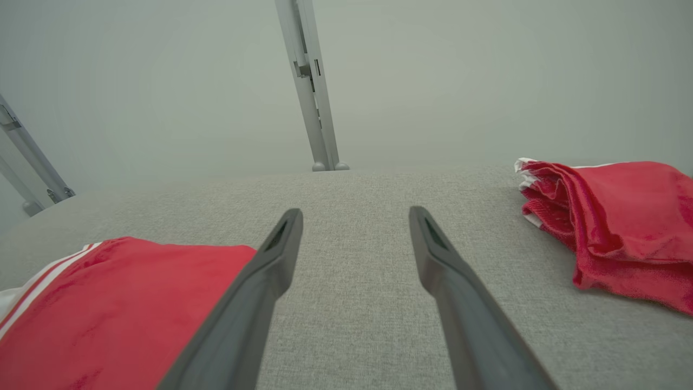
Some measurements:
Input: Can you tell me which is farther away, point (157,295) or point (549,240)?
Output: That would be point (549,240).
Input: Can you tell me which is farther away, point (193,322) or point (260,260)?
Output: That would be point (193,322).
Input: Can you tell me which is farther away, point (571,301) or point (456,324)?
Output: That would be point (571,301).
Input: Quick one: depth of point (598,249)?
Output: That's 18.1 cm.
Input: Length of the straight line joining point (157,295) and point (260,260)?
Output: Roughly 18.1 cm.
